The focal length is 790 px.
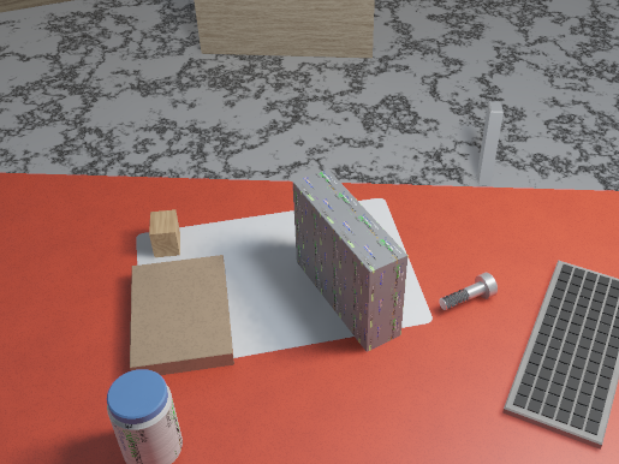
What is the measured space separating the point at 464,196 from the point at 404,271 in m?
0.363

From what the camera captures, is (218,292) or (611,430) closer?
(611,430)

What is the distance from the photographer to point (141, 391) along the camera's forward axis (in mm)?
935

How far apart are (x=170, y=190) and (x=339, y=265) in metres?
0.427

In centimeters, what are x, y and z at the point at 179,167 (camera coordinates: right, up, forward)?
(-45.5, 22.6, 279.1)

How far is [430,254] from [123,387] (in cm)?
54.1

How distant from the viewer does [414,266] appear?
4.057 feet

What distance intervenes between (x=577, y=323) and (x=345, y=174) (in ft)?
5.494

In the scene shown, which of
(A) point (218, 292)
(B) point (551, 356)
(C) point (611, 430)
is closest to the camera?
(C) point (611, 430)

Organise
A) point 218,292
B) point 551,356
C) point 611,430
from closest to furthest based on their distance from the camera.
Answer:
point 611,430, point 551,356, point 218,292

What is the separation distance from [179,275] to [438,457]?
18.37 inches

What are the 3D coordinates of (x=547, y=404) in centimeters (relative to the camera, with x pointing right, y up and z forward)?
(31.5, -22.8, 102.8)

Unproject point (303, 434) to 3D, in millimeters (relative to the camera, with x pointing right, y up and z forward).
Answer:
(-8, -263, 1025)

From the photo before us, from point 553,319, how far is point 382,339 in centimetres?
25.2

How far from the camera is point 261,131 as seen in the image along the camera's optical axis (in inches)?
115.51

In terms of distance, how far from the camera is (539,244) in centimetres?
126.4

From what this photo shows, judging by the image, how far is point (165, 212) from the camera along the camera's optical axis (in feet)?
4.146

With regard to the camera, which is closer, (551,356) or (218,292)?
(551,356)

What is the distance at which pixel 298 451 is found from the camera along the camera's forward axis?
3.307ft

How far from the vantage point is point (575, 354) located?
3.566ft

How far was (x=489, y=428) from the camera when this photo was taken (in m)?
1.022

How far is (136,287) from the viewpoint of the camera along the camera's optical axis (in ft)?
3.876
